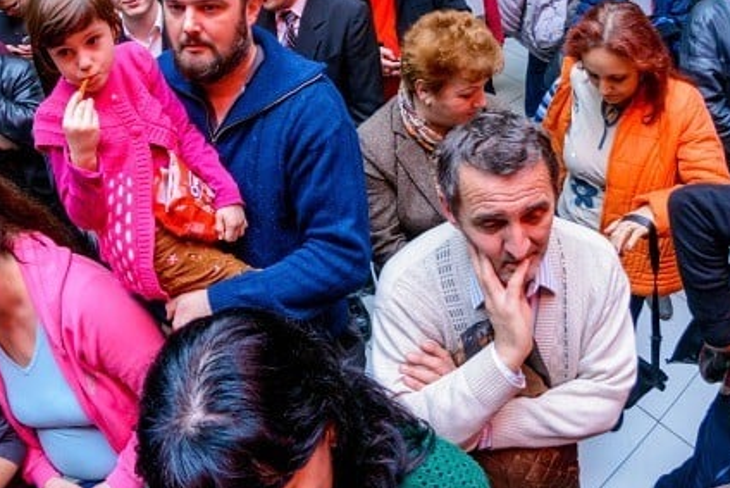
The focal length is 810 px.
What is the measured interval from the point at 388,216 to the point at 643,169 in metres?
0.73

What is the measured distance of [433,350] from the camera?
165 cm

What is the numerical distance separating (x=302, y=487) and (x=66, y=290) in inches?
37.0

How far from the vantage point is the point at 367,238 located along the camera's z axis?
1873mm

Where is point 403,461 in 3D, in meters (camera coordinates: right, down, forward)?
(0.06, 0.32, 1.23)

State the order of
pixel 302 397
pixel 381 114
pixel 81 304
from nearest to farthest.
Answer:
pixel 302 397, pixel 81 304, pixel 381 114

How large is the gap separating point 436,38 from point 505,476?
3.51ft

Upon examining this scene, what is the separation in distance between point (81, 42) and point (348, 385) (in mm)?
1121

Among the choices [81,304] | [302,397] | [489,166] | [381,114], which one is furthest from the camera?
[381,114]

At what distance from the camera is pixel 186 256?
1943 mm

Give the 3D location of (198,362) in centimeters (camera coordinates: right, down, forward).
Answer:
(-21, 14, 105)

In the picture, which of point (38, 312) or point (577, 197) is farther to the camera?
point (577, 197)

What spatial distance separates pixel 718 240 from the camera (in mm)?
1707

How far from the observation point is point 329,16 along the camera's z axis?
278 centimetres

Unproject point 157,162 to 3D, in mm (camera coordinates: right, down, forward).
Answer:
(-475, -191, 1886)

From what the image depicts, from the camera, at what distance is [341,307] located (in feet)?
7.45

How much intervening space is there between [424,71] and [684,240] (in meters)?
0.77

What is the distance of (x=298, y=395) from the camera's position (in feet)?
3.51

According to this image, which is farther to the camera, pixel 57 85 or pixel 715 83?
pixel 715 83

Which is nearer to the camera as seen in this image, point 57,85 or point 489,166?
point 489,166

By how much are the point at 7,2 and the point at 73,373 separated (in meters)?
2.44

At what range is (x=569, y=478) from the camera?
1.82 m

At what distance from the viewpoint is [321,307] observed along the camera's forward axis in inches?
75.2
